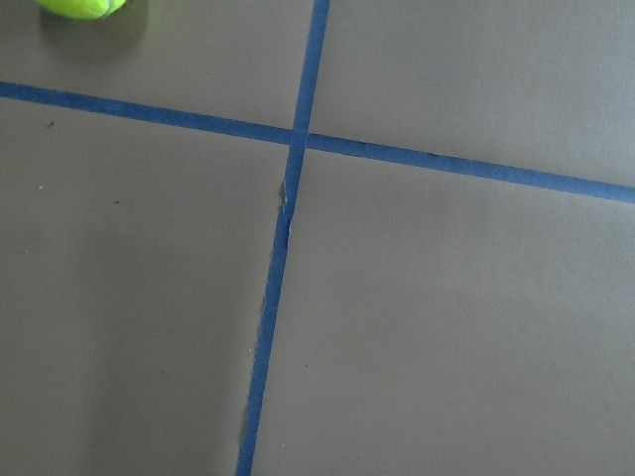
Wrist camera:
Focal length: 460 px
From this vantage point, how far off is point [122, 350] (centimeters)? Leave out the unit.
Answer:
30.3
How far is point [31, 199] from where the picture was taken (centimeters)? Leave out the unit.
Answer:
29.8
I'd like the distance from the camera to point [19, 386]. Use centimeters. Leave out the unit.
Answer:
30.3
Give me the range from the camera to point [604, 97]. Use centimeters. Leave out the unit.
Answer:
30.1
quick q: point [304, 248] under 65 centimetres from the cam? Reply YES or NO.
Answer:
YES.
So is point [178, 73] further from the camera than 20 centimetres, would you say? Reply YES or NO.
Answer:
YES.
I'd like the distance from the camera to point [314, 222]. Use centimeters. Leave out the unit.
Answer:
30.1
